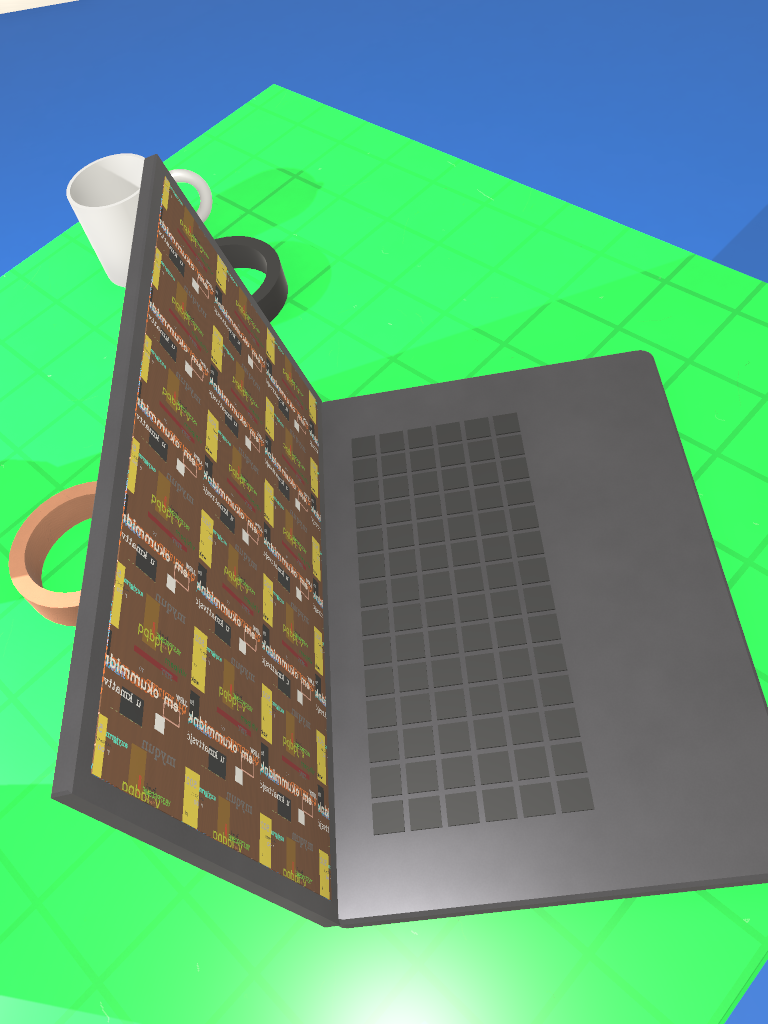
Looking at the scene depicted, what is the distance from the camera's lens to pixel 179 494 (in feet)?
1.370

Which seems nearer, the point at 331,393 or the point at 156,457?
the point at 156,457

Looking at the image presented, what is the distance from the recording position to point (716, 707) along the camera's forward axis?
1.595ft

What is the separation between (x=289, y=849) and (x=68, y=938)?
149 millimetres

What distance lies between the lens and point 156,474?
40.2 centimetres

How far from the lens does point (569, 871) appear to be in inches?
17.80

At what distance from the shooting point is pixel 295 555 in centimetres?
53.1

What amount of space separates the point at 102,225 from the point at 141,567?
0.455 m

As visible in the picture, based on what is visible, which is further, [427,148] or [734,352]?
[427,148]

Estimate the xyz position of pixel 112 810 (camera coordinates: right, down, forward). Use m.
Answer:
(-0.090, 0.099, 0.313)

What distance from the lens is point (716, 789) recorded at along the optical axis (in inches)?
18.21

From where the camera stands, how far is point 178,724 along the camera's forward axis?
14.39 inches

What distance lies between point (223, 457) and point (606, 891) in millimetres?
278

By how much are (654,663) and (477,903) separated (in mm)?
156

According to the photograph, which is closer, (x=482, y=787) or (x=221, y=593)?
(x=221, y=593)

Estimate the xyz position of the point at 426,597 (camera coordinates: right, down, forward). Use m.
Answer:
(0.025, 0.050, 0.551)

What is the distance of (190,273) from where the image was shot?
0.496 metres

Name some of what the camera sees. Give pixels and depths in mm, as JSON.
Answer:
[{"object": "laptop", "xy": [400, 624], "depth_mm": 544}]
